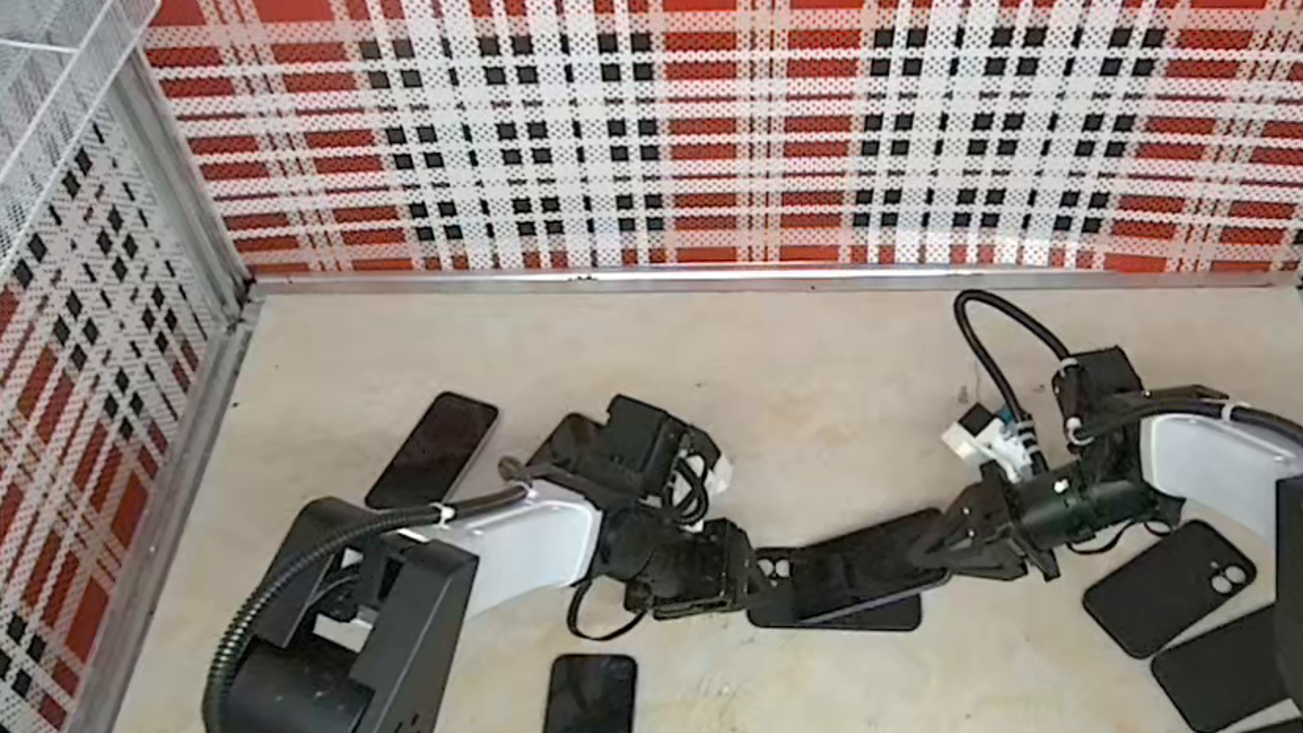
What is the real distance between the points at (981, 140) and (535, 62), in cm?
45.0
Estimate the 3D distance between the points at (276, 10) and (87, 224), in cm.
25.2
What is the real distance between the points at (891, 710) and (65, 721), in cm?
69.0
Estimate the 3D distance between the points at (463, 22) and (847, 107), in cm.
37.1
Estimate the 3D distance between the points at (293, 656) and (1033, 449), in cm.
60.1
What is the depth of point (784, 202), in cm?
124.1
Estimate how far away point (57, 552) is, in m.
0.97
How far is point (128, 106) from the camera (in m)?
1.05
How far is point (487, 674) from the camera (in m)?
0.95
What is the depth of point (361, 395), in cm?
114.7
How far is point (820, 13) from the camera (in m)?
1.05
